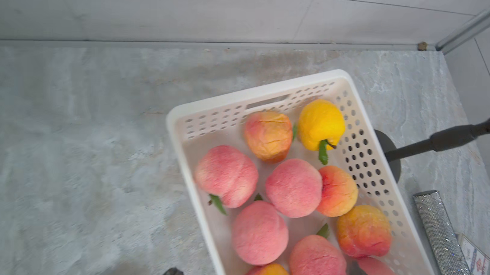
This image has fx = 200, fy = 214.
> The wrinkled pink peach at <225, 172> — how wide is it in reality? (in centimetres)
6.8
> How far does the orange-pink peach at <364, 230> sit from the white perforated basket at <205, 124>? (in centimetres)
23.9
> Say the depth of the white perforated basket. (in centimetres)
24.4
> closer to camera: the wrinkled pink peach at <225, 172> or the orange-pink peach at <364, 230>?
wrinkled pink peach
